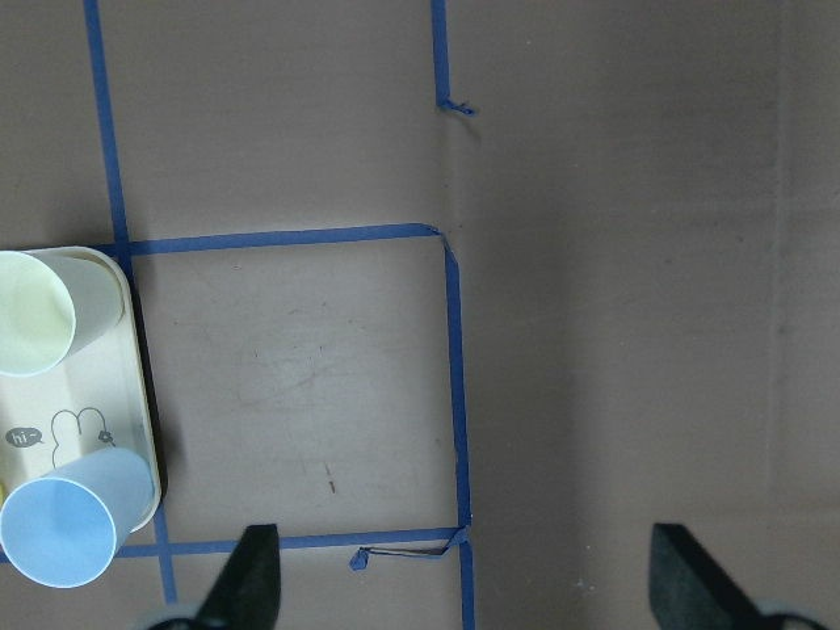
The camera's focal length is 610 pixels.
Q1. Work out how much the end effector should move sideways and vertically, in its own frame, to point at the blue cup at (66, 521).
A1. left 274 mm / down 122 mm

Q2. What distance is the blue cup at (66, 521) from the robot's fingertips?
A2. 402 mm

